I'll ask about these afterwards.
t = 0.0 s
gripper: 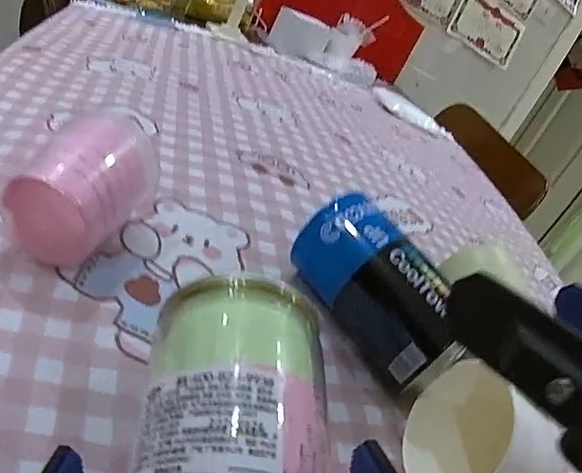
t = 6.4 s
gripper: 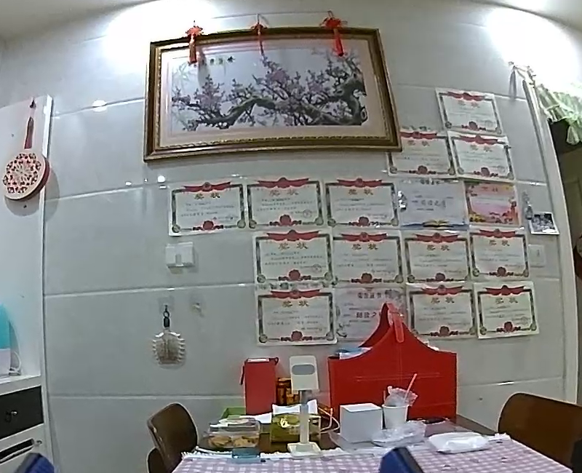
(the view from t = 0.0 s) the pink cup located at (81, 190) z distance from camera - 186mm
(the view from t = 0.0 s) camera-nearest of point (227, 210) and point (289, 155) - point (227, 210)
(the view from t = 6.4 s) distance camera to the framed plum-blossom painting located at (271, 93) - 1712mm
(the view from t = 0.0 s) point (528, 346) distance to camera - 80mm
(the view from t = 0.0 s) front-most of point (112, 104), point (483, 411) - point (483, 411)
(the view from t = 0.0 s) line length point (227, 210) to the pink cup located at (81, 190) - 141mm
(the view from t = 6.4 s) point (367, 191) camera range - 1651mm
